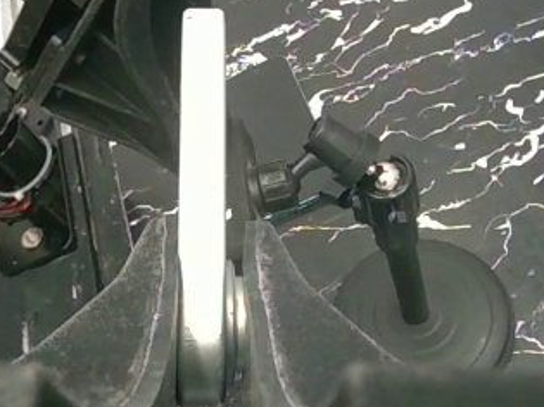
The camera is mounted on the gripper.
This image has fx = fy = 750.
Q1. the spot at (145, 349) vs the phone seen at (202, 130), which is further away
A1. phone seen at (202, 130)

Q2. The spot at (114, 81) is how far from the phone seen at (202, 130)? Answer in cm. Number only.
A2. 21

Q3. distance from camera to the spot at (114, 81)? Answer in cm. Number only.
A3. 32

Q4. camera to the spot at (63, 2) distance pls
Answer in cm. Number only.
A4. 28

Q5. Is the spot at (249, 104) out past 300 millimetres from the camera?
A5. Yes

